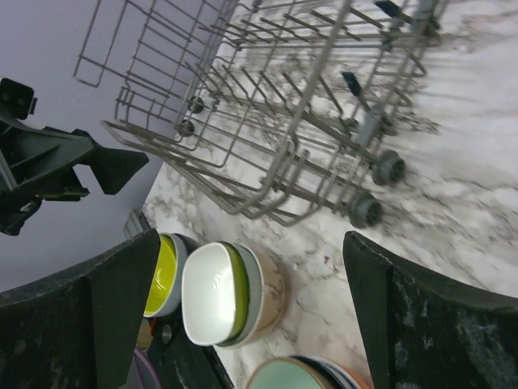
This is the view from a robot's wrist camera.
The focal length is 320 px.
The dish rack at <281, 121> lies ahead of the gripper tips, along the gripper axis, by 0.310 m.
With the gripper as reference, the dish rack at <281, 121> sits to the right.
